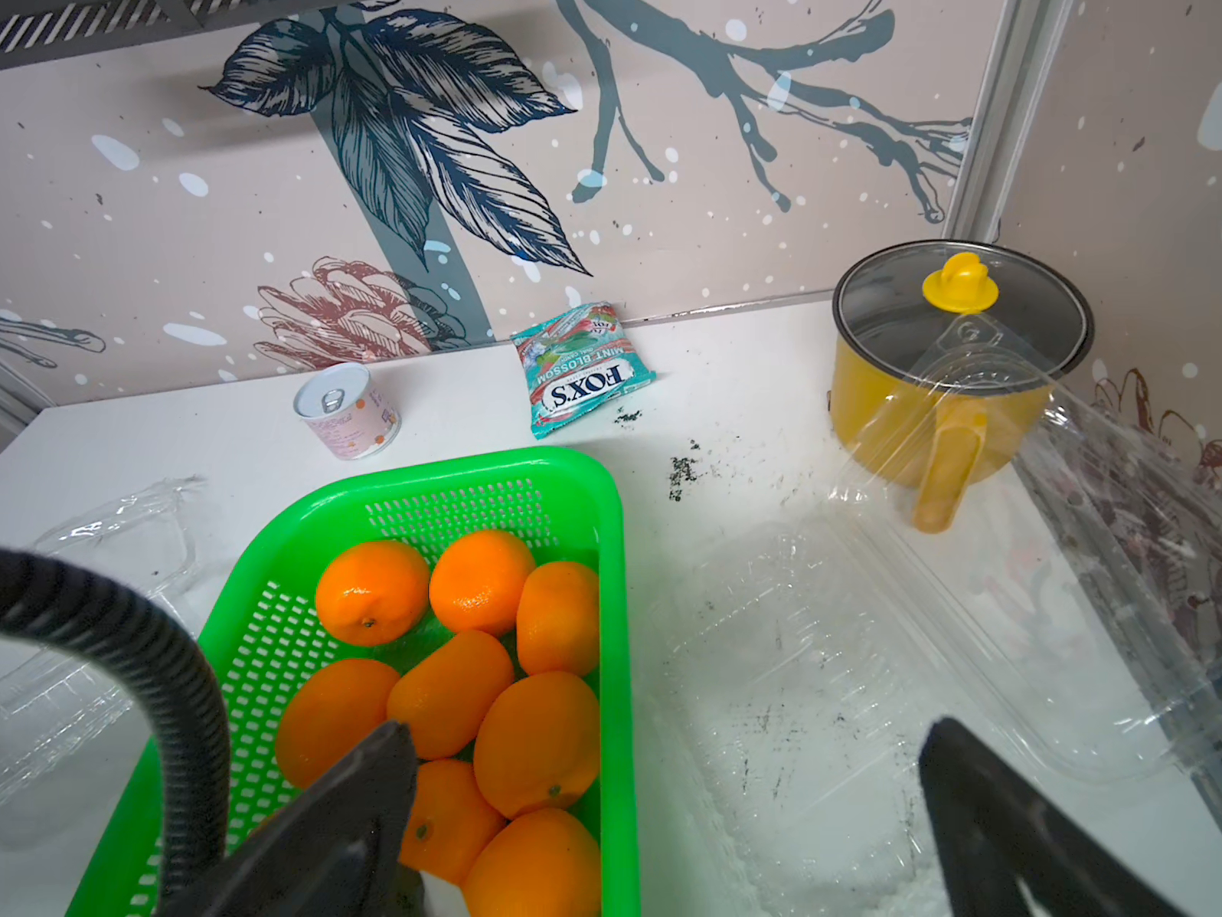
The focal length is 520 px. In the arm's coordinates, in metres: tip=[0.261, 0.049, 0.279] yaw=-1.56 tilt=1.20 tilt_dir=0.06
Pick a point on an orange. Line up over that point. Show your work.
Orange: at (536, 752)
Spot straight below the gripper: (734, 883)
Offset right in the image ≈ -0.099 m
Offset up in the image ≈ 0.047 m
Image right, in the arm's axes = (cos(yaw), sin(yaw)) = (cos(-1.56), sin(-1.56)) = (0.011, -1.000)
Image up, in the arm's axes = (-sin(yaw), cos(yaw)) = (1.000, 0.011)
Move = offset right × image right + offset up × image up = -0.099 × (0.011, -1.000) + 0.047 × (1.000, 0.011) = (0.046, 0.100) m
New position = tip + move = (0.261, 0.049) + (0.046, 0.100) = (0.307, 0.149) m
Length of the move = √(0.046² + 0.100²) = 0.110 m
Lined up before moving (within 0.02 m)? 0.110 ≥ 0.02, so no
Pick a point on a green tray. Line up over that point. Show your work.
Green tray: at (541, 493)
Spot straight below the gripper: (734, 883)
Offset right in the image ≈ -0.126 m
Offset up in the image ≈ 0.214 m
Image right, in the arm's axes = (cos(yaw), sin(yaw)) = (cos(-1.56), sin(-1.56)) = (0.011, -1.000)
Image up, in the arm's axes = (-sin(yaw), cos(yaw)) = (1.000, 0.011)
Move = offset right × image right + offset up × image up = -0.126 × (0.011, -1.000) + 0.214 × (1.000, 0.011) = (0.213, 0.128) m
New position = tip + move = (0.261, 0.049) + (0.213, 0.128) = (0.474, 0.177) m
Length of the move = √(0.213² + 0.128²) = 0.249 m
Lined up before moving (within 0.02 m)? 0.249 ≥ 0.02, so no
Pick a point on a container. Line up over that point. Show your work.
Container: at (924, 283)
Spot straight below the gripper: (734, 883)
Offset right in the image ≈ 0.173 m
Offset up in the image ≈ 0.320 m
Image right, in the arm's axes = (cos(yaw), sin(yaw)) = (cos(-1.56), sin(-1.56)) = (0.011, -1.000)
Image up, in the arm's axes = (-sin(yaw), cos(yaw)) = (1.000, 0.011)
Move = offset right × image right + offset up × image up = 0.173 × (0.011, -1.000) + 0.320 × (1.000, 0.011) = (0.322, -0.169) m
New position = tip + move = (0.261, 0.049) + (0.322, -0.169) = (0.583, -0.120) m
Length of the move = √(0.322² + (-0.169)²) = 0.364 m
Lined up before moving (within 0.02 m)? 0.364 ≥ 0.02, so no
